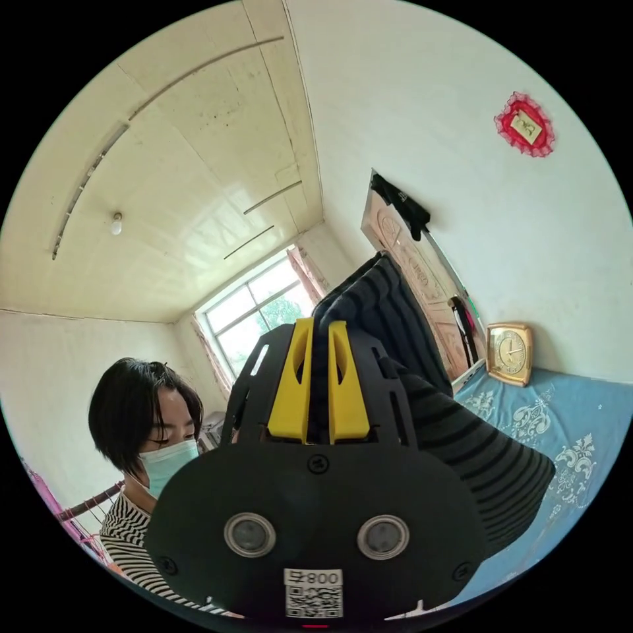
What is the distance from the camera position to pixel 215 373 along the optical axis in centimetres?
289.7

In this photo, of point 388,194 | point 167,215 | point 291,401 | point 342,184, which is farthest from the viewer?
point 342,184

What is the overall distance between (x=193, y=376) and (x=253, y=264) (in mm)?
2352

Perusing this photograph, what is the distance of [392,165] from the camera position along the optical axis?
822mm

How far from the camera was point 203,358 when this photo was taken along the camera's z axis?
9.696ft

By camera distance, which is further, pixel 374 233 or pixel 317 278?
pixel 317 278

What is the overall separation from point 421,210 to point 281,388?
119.2 cm

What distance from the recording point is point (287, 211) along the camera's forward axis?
2213mm

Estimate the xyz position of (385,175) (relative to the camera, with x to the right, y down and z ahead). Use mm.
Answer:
(440, -963, 940)

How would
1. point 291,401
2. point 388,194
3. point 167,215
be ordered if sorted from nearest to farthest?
point 291,401 → point 388,194 → point 167,215

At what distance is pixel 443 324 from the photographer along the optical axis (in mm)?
1334

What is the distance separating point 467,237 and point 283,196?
199.5 cm

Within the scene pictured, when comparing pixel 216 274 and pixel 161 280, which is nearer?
pixel 161 280

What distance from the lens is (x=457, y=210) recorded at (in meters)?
0.628

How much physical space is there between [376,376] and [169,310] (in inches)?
144.23

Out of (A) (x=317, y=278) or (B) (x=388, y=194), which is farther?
(A) (x=317, y=278)

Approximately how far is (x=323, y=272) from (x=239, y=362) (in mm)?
2160

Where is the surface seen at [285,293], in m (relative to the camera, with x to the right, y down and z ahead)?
(-0.542, -0.488, 3.038)

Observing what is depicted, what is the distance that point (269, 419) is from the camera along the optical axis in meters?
0.061

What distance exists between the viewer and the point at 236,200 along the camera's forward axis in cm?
157.1

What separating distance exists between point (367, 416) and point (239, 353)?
11.223 ft

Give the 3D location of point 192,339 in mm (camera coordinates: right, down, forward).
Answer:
(-2356, 330, 3007)

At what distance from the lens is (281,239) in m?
2.764
